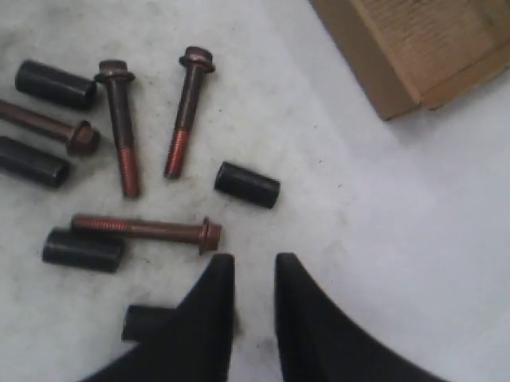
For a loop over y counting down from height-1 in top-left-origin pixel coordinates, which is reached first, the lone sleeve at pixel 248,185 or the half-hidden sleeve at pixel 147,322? the half-hidden sleeve
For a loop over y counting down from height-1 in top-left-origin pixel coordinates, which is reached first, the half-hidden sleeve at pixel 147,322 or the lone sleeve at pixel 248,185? the half-hidden sleeve
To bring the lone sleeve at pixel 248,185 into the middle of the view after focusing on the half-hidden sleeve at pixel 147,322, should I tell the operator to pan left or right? right
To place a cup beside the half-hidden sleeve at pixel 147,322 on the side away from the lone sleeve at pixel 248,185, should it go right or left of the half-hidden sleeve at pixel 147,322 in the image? left
